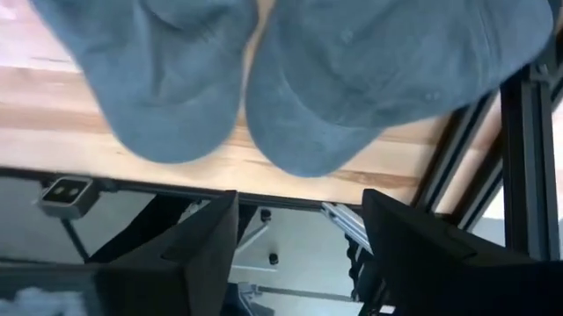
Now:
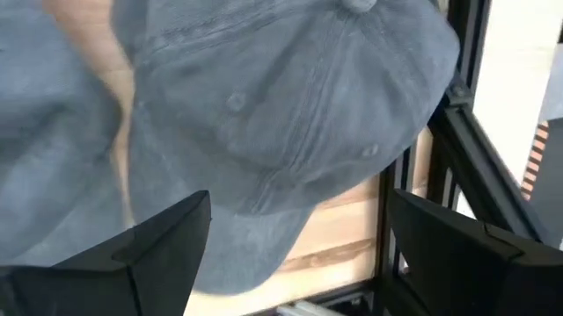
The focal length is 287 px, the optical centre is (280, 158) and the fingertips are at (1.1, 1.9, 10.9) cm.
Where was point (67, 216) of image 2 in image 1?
[207, 89]
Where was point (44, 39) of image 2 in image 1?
out of view
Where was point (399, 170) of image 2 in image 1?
[462, 130]
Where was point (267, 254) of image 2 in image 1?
[331, 156]
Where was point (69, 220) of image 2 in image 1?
[208, 93]
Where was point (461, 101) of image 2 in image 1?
[542, 78]
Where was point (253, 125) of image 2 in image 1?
[352, 54]
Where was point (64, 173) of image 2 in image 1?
[216, 57]
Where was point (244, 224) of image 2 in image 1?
[322, 127]
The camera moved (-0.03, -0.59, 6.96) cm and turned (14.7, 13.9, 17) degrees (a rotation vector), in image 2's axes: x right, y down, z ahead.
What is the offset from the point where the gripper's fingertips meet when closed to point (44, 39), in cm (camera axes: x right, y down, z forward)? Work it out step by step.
Match in image 1: out of view, so can't triangulate
Depth ≈ 14.3 cm
Right of the camera ≈ -11.9 cm
Down from the camera ≈ -6.0 cm
Offset = (right, down, depth) − fingertips = (-11.9, -6.0, 14.3) − (1.1, 1.9, 10.9) = (-13.0, -7.9, 3.4) cm
Between the fingers? no
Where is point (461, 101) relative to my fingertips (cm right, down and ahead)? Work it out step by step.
Match in image 1: (542, 78)
Lens distortion: small
Without the rotation = (542, 78) rotated by (-14.7, -13.9, -17) degrees = (409, 110)
Parallax in x = 409 − 461 = -52 px
Pixels from centre = 409 − 280 = 129 px
Depth = (focal length × move right − pixels from centre × move ahead) / parallax = (287 × (-0.03) − 129 × 6.96) / (-52) = (-8.61 − 897.84) / (-52) = -906.45 / (-52) = 17.4 cm
Right of the camera = (x − centre x) × depth / focal length = (461 − 280) × 17.4 / 287 = 11.0 cm
Down from the camera = (y − centre y) × depth / focal length = (101 − 158) × 17.4 / 287 = -3.5 cm
Offset = (right, down, depth) − fingertips = (11.0, -3.5, 17.4) − (1.1, 1.9, 10.9) = (9.9, -5.4, 6.5) cm
Between the fingers? no
